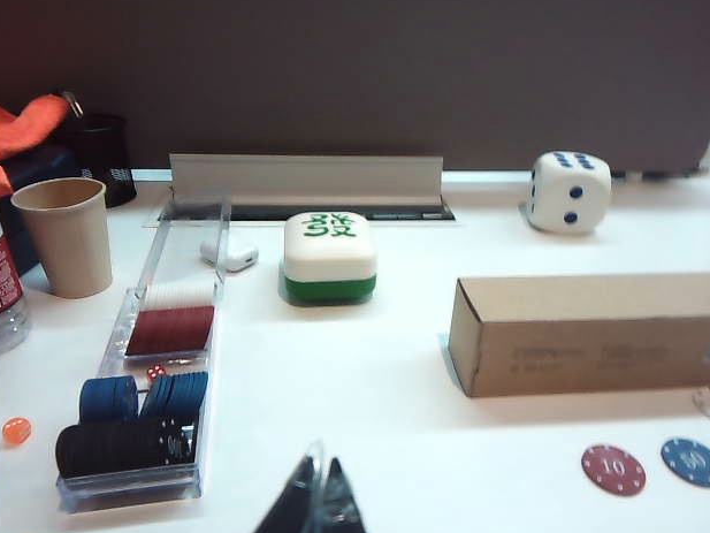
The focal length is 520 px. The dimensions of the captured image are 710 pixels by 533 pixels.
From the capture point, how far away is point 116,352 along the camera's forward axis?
0.399 metres

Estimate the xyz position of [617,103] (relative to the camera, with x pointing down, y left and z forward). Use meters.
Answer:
(-0.233, -0.374, 0.739)

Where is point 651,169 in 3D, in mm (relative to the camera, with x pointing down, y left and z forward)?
(-149, -458, 798)

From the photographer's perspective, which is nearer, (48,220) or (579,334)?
(579,334)

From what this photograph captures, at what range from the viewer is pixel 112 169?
0.665 meters

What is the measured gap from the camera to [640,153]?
78.2 cm

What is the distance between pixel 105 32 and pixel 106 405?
0.518 metres

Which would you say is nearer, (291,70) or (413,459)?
(413,459)

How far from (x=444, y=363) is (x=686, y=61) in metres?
0.604

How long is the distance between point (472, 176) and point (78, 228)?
21.81 inches

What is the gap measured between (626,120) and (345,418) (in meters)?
0.641

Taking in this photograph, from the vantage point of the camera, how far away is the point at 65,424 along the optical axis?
1.182 ft

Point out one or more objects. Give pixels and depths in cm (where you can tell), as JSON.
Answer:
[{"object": "clear chip tray", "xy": [153, 372]}, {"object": "box", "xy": [590, 332], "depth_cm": 37.1}, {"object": "paper cup", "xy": [63, 236], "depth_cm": 45.6}]

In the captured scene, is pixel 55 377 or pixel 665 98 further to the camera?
pixel 665 98

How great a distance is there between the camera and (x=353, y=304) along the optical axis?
495 mm

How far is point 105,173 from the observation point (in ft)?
2.160

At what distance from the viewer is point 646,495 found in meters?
0.318

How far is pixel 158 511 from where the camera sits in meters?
0.304
